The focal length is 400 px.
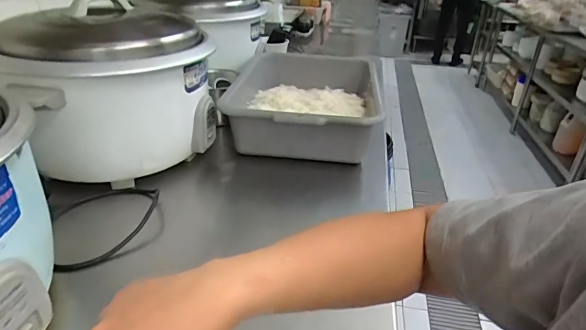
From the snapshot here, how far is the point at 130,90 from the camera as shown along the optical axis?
2.503 ft

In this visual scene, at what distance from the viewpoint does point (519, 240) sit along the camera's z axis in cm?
26.2

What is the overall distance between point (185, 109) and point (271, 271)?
641mm

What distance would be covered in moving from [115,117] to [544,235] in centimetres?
74.9

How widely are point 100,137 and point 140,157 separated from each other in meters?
0.097

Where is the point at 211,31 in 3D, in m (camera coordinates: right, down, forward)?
(-0.259, -0.423, 1.265)

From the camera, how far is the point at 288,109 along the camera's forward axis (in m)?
1.072

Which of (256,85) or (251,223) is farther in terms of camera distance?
(256,85)

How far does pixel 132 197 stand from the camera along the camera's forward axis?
81.6 centimetres

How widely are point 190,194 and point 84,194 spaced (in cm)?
22.8

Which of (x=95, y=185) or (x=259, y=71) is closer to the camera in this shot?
(x=95, y=185)

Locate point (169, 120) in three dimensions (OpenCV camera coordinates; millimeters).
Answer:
(-262, -95, 846)

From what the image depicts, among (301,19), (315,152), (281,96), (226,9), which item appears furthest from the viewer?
(301,19)

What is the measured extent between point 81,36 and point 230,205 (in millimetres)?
473

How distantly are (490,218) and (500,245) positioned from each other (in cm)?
2.0

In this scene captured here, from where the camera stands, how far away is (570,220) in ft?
0.764

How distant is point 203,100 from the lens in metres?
0.845

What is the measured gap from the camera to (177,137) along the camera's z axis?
0.882 meters

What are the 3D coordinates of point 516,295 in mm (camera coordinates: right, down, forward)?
(139, 81, 248)

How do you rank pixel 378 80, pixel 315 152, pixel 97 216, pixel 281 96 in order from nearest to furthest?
pixel 97 216 → pixel 315 152 → pixel 281 96 → pixel 378 80

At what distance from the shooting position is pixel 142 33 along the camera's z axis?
88.2cm

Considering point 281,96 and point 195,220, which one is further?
point 281,96

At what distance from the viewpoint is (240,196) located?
3.161ft
